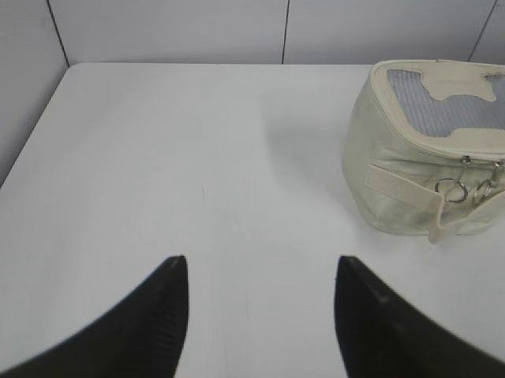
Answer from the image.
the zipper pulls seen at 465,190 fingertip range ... 13 in.
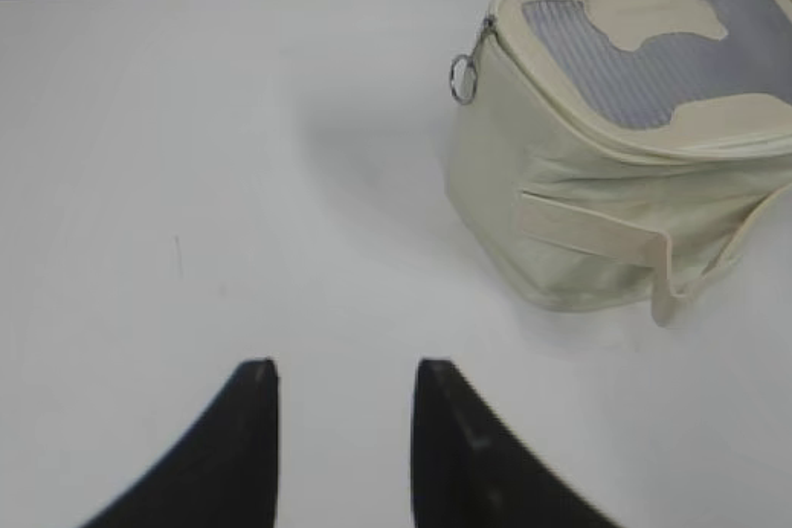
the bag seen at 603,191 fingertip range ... 11 in.
